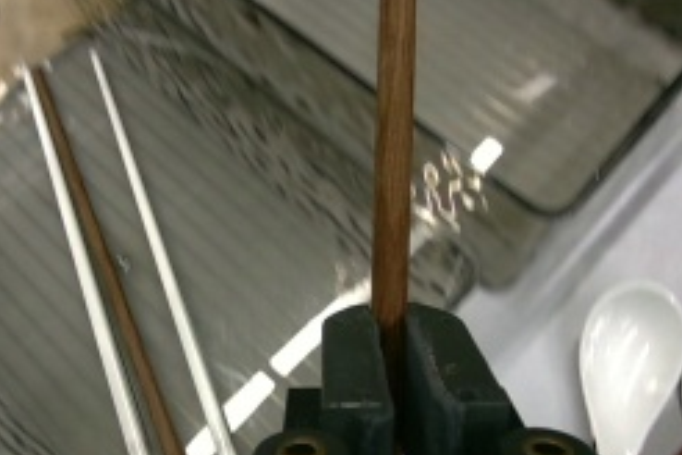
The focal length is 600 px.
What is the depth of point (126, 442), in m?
0.248
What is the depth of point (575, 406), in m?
0.253
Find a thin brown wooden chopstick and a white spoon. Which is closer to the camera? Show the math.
Thin brown wooden chopstick: pixel (87, 217), depth ≈ 28.1 cm
White spoon: pixel (633, 345), depth ≈ 24.6 cm
Comparison: 24.6 < 28.1
Answer: white spoon
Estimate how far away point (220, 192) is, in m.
0.286
